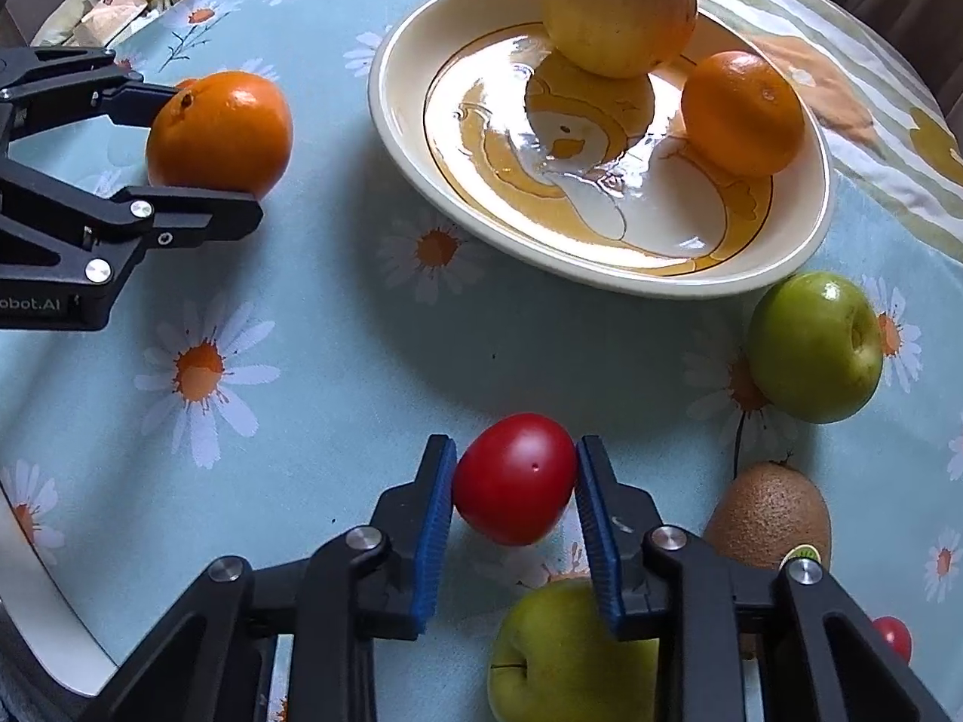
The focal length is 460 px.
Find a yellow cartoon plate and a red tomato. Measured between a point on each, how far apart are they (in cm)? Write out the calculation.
Yellow cartoon plate: pixel (570, 168), depth ≈ 17.5 cm
Red tomato: pixel (516, 478), depth ≈ 10.2 cm
Difference across the image ≈ 10.1 cm
Depth difference = 17.5 - 10.2 = 7.3 cm
Straight-line distance = √(difference across the image² + depth difference²) = √(10.1² + 7.3²) = 12.5 cm
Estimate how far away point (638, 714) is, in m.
0.075
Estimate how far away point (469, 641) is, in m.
0.120
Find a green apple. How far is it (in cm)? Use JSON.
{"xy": [813, 348], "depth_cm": 11.8}
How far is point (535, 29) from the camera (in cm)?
20.6
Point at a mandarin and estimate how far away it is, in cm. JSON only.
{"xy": [222, 134], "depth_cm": 11.6}
